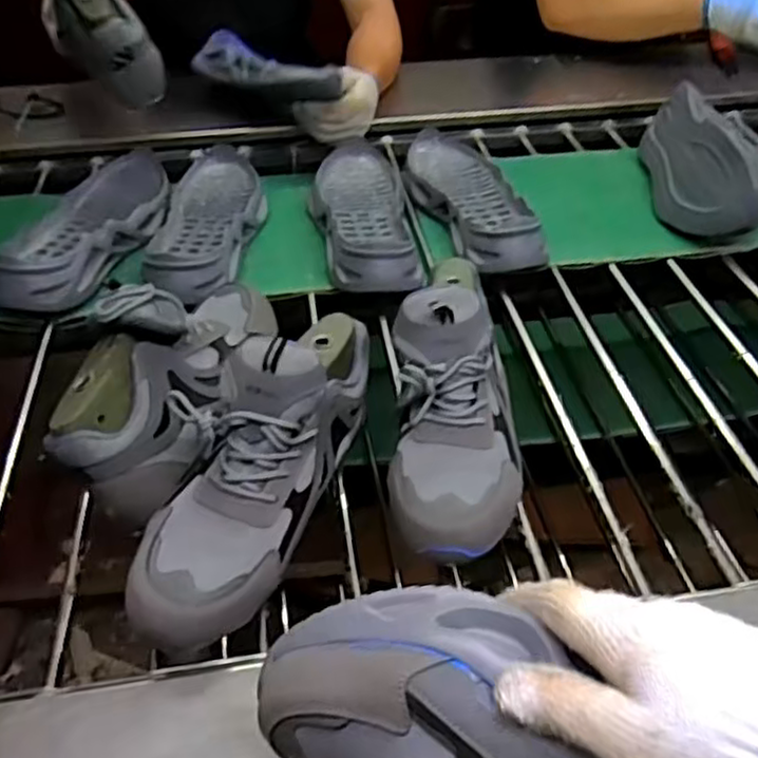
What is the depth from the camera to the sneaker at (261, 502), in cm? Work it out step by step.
Edges: (338, 312), (168, 653)
Physical size across the view ≈ 28.0 cm
Apparent size = √((338 − 168)² + (653 − 312)²) = 381 px
Focal length ≈ 750 px
Distance = focal length × physical size / apparent size = 750 × 28.0 / 381 = 55.1 cm
